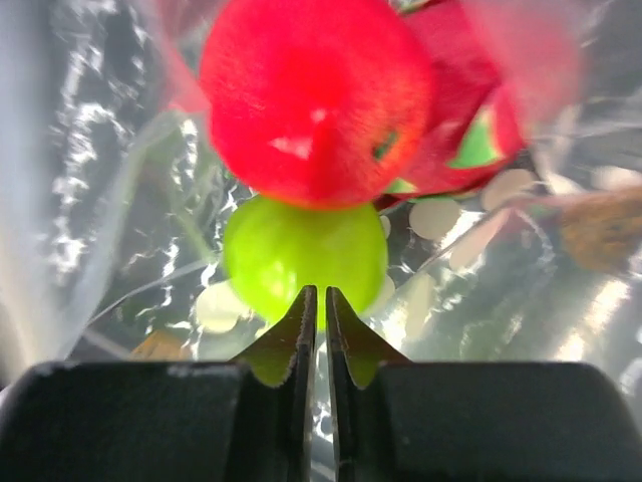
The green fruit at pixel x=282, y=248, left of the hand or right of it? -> left
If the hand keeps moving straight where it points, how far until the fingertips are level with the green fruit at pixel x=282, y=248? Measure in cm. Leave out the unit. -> 2.6
